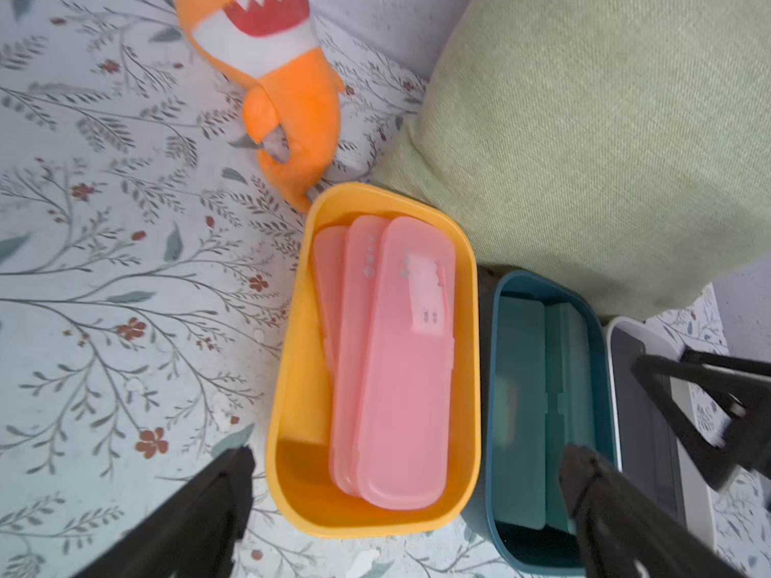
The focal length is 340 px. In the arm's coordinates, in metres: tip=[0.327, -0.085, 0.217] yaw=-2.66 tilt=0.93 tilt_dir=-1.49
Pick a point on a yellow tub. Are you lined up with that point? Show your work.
Yellow tub: pixel (323, 512)
Spot straight below the gripper: (291, 432)
Gap right in the image ≈ 0.018 m
Gap up in the image ≈ -0.043 m
Image right, in the arm's axes = (cos(yaw), sin(yaw)) = (cos(-2.66), sin(-2.66)) = (-0.886, -0.463)
Image up, in the arm's axes = (-sin(yaw), cos(yaw)) = (0.463, -0.886)
Move = gap right * image right + gap up * image up = 0.018 * (-0.886, -0.463) + (-0.043) * (0.463, -0.886) = (-0.036, 0.030) m
Target = tip + move = (0.327, -0.085) + (-0.036, 0.030) = (0.291, -0.055) m
Distance to move = sqrt((-0.036)^2 + 0.030^2) = 0.047 m
Lined up (within 0.02 m)? 0.047 >= 0.02, so no
